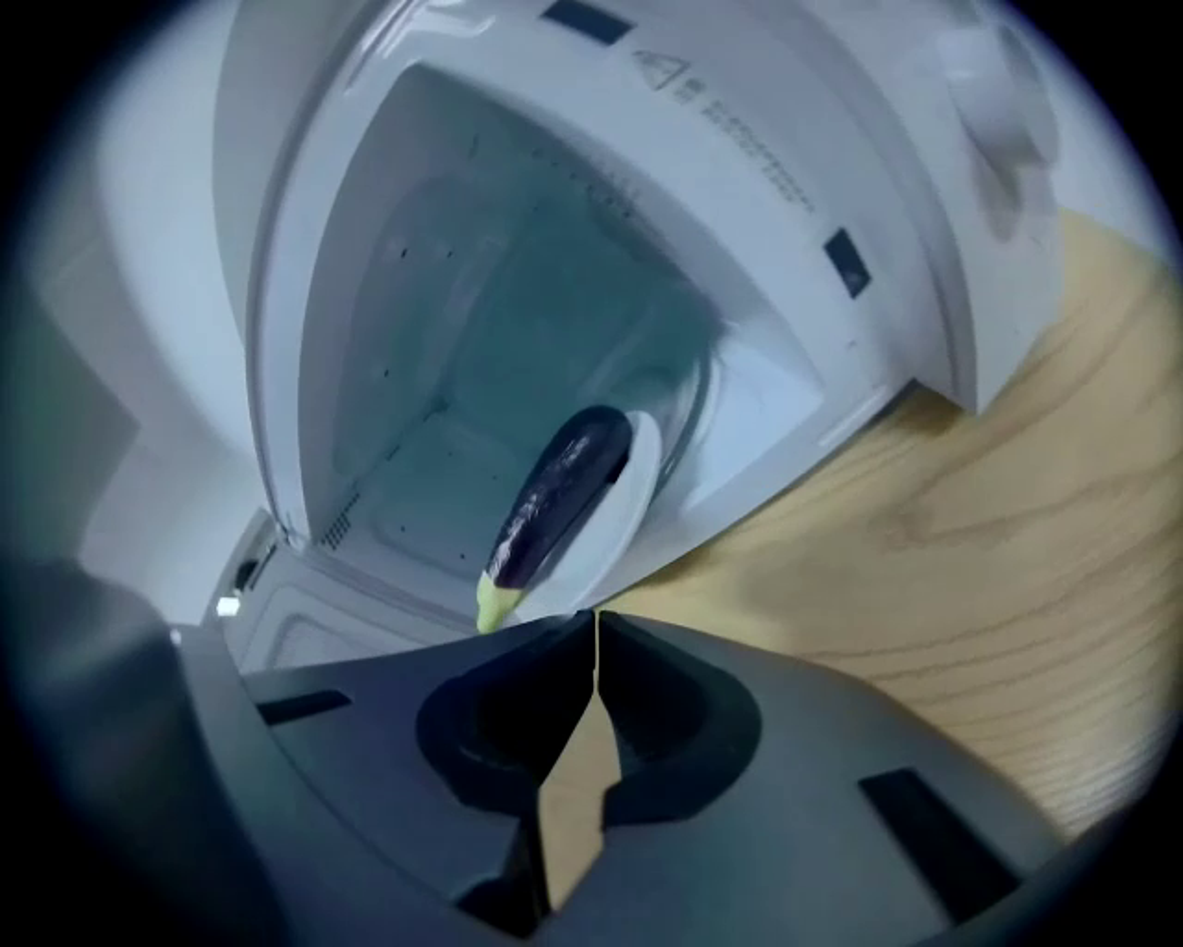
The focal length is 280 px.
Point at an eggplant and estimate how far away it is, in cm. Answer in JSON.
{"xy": [585, 455], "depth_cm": 15.5}
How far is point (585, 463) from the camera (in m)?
0.155
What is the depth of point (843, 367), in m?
0.082
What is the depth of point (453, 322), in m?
0.263
